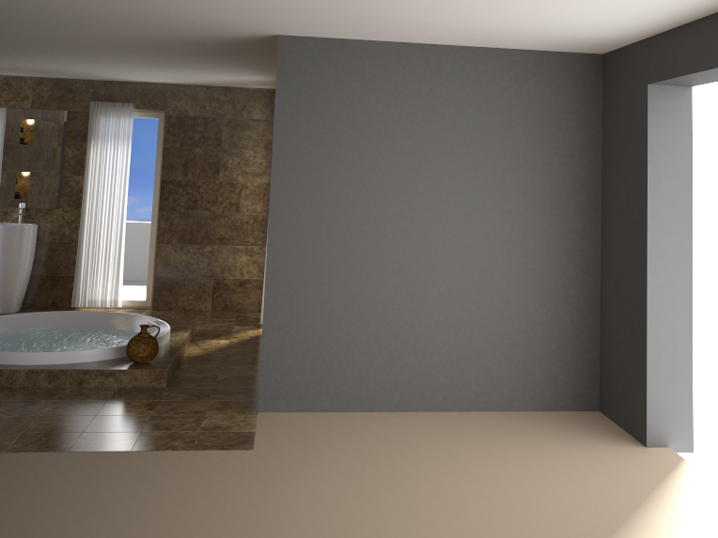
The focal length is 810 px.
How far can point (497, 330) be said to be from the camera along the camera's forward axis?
5771 millimetres

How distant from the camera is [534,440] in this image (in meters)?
5.25

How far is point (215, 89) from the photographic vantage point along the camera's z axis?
9.12m

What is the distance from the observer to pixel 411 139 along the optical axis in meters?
5.56

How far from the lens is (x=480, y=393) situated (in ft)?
19.1

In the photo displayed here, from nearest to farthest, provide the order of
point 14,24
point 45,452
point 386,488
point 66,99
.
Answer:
point 386,488, point 45,452, point 14,24, point 66,99

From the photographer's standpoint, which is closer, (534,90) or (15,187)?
(534,90)

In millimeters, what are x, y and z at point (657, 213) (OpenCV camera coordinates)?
(1851, -332, 5007)

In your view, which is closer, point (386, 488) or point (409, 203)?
point (386, 488)

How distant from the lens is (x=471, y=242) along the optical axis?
18.7 feet

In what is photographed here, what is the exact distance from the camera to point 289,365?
5.67 metres

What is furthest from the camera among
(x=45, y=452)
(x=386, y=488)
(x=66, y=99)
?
(x=66, y=99)

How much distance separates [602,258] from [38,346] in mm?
4520

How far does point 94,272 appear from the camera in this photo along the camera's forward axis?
9192 millimetres

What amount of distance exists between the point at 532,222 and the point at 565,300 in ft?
1.92

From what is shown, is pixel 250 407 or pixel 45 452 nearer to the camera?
pixel 45 452

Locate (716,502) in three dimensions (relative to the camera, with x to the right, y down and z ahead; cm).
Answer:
(180, 115, 435)

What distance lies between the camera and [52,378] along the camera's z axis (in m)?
6.15

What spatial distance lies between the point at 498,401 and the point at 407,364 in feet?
2.23

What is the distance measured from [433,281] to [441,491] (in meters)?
1.62

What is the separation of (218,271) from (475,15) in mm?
5597

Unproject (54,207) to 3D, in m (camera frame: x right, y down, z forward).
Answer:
(-3.31, -0.69, 9.11)

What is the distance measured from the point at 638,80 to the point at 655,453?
2.25 metres
